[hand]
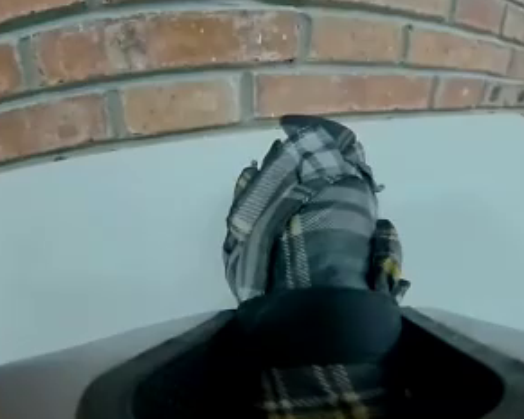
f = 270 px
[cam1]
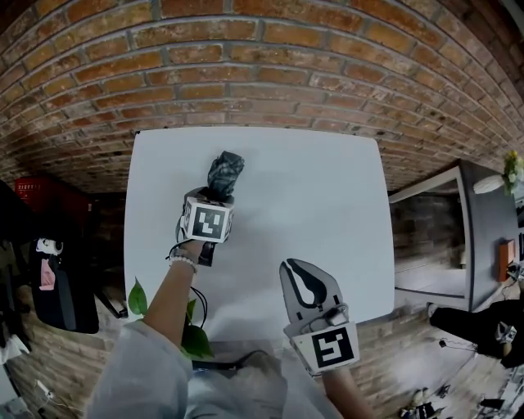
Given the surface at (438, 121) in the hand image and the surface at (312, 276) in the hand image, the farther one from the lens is the surface at (438, 121) in the hand image.
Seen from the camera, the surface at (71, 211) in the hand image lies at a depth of two hundred twenty-one millimetres.
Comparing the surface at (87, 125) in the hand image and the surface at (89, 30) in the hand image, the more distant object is the surface at (87, 125) in the hand image.
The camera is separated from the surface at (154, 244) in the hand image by one hundred eighty-nine millimetres.
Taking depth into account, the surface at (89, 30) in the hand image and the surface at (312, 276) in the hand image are two hundred fifty-five millimetres apart.
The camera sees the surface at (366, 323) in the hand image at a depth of eighty-five millimetres.
